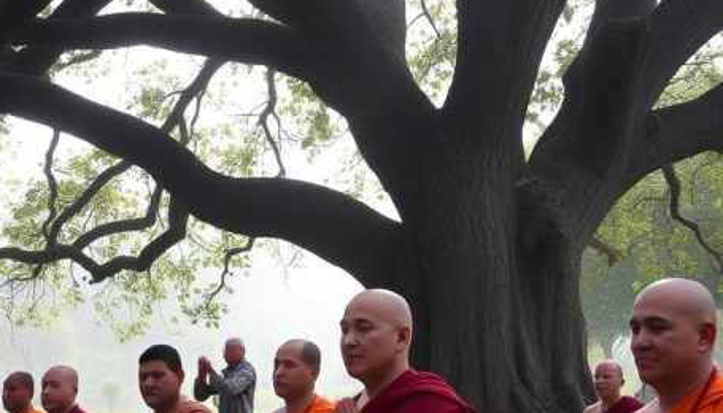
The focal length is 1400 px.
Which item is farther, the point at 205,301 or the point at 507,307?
the point at 205,301

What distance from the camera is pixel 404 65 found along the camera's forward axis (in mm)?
16774

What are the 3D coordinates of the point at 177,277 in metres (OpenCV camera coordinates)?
(-3.63, 1.39, 27.48)

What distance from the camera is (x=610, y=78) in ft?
49.4

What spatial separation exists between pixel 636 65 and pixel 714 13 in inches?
118

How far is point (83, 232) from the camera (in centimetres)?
2572

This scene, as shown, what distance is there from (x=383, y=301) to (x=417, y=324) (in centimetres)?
1037

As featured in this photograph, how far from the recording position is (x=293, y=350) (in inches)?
325

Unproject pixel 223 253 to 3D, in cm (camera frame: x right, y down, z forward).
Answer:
(-280, 95, 2832)

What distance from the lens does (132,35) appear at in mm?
17303

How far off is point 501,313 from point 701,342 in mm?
10815

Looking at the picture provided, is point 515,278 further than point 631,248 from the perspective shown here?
No

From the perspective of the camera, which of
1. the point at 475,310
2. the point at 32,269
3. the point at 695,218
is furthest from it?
the point at 695,218

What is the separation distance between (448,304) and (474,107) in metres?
2.26

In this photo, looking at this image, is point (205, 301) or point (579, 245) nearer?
point (579, 245)

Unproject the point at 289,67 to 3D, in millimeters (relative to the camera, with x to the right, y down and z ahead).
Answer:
(-889, -1726, 17366)

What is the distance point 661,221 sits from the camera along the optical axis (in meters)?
27.3

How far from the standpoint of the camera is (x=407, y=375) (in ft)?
21.2

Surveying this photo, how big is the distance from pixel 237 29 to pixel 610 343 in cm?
4801

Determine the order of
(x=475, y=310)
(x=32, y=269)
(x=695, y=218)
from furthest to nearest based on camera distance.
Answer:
(x=695, y=218), (x=32, y=269), (x=475, y=310)

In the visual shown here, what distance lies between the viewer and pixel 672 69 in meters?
17.4

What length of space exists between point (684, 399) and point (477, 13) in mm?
10907

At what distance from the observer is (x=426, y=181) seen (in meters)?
16.1
